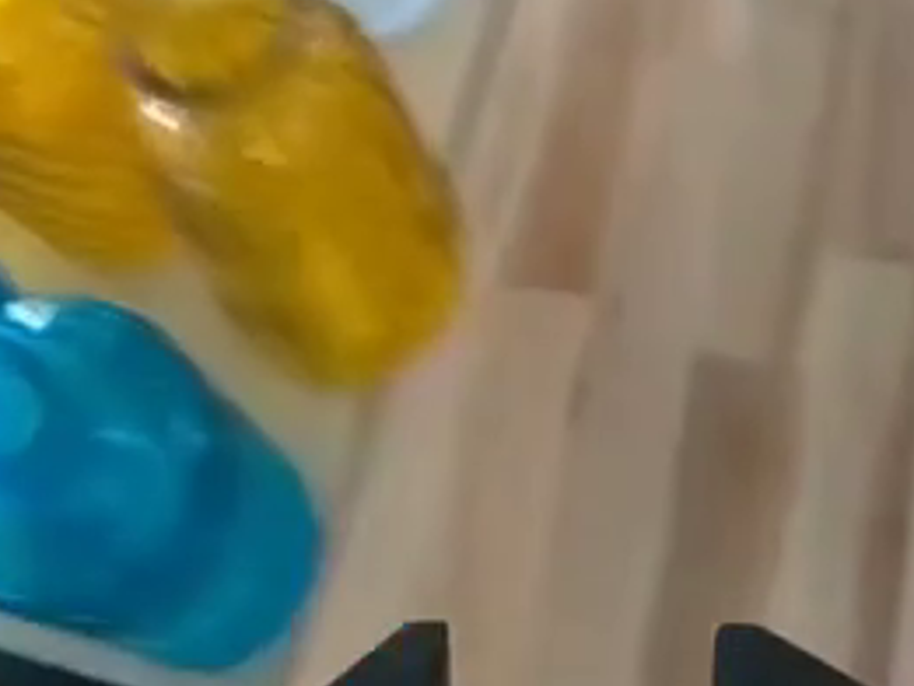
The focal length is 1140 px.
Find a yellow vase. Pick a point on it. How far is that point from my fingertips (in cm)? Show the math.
Where the fingertips would meet: pixel (599, 677), depth ~ 11.0 cm
Yellow vase: pixel (313, 201), depth ~ 24.3 cm
Forward = object depth - fingertip depth = 24.3 - 11.0 = 13.3 cm
Right of the fingertips ~ -4.9 cm
Down from the fingertips ~ -7.9 cm
Straight-line distance = sqrt(forward**2 + right**2 + down**2) = sqrt(13.3**2 + (-4.9)**2 + (-7.9)**2) = 16.2 cm
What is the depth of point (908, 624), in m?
0.400
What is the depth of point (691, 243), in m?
0.455
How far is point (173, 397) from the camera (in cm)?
21.3
